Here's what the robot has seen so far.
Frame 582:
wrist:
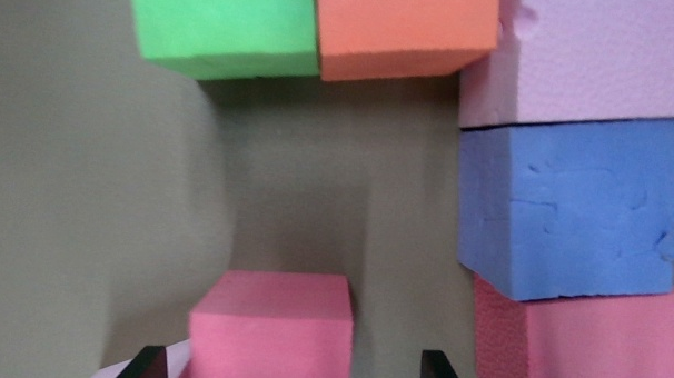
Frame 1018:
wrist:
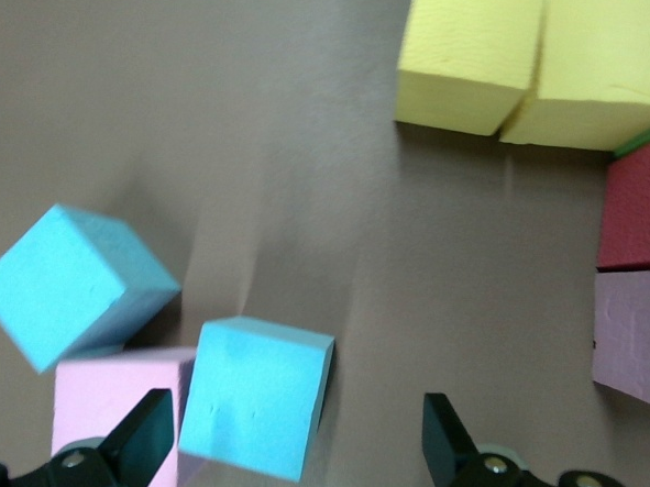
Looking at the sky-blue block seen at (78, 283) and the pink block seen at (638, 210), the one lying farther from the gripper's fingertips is the pink block.
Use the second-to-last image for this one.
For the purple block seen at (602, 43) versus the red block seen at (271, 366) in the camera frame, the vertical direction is up.
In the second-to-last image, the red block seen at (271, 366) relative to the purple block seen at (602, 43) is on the left.
